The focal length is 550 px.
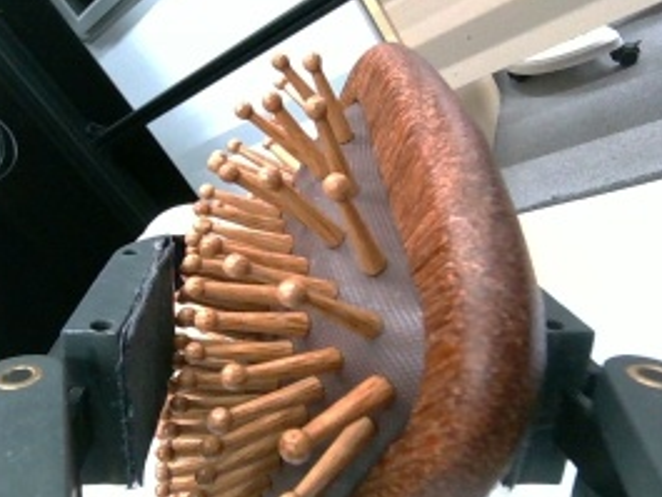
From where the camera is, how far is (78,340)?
0.071 metres

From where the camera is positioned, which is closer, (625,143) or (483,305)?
(483,305)

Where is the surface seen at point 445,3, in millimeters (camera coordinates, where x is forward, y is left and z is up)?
(1200, -241, 526)

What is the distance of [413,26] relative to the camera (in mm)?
1248

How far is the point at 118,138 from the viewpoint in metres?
1.308

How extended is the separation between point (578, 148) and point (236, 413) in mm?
1523

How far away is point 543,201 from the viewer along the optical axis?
1.359 meters

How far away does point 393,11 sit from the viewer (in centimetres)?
123.5

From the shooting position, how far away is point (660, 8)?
5.756 ft

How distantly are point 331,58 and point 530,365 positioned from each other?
1356 mm

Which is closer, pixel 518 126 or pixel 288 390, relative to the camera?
pixel 288 390

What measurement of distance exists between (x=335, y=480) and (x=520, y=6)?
127.8 cm

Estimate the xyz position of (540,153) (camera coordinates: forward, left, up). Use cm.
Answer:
(151.1, -54.3, 25.0)

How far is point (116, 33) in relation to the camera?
4.613 feet

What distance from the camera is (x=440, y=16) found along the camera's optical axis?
122.2 centimetres

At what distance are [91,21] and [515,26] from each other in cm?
106.4

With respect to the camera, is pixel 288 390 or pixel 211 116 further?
pixel 211 116

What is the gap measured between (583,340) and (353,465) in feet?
0.117

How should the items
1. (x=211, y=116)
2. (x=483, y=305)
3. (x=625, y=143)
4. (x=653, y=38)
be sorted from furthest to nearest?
(x=653, y=38) > (x=211, y=116) > (x=625, y=143) > (x=483, y=305)

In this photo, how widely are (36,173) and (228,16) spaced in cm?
63.9

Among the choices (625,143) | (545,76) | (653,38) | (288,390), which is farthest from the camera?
(545,76)

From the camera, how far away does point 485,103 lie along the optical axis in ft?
5.543

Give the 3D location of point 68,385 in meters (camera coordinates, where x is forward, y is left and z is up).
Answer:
(0.071, 0.036, -0.019)
